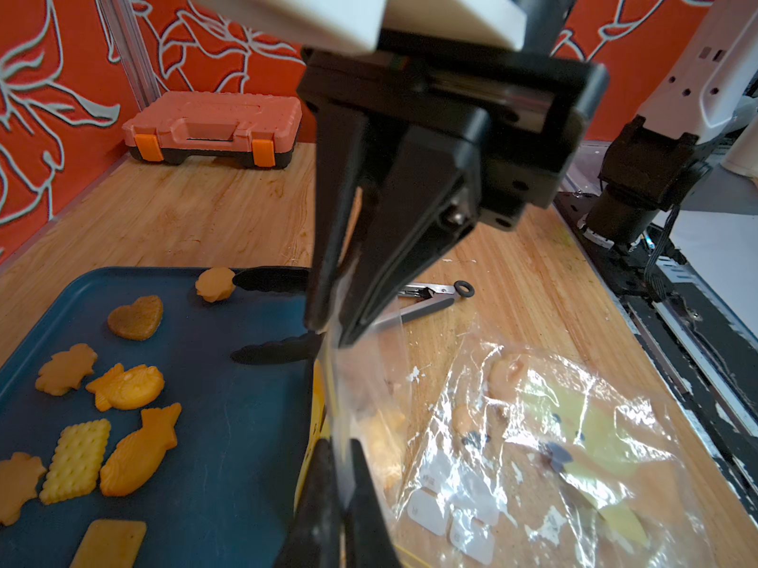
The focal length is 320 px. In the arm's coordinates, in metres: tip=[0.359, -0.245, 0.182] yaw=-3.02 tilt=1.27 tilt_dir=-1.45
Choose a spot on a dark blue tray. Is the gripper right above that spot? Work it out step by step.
Dark blue tray: pixel (216, 500)
Going straight down, the gripper lands at: (347, 546)
Offset right in the image ≈ -0.091 m
Offset up in the image ≈ 0.023 m
Image right, in the arm's axes = (cos(yaw), sin(yaw)) = (cos(-3.02), sin(-3.02)) = (-0.993, -0.121)
Image up, in the arm's axes = (-sin(yaw), cos(yaw)) = (0.121, -0.993)
Move = offset right * image right + offset up * image up = -0.091 * (-0.993, -0.121) + 0.023 * (0.121, -0.993) = (0.093, -0.012) m
Target = tip + move = (0.359, -0.245) + (0.093, -0.012) = (0.452, -0.257) m
Distance to move = sqrt(0.093^2 + (-0.012)^2) = 0.094 m
Lined up (within 0.02 m)? 0.094 >= 0.02, so no
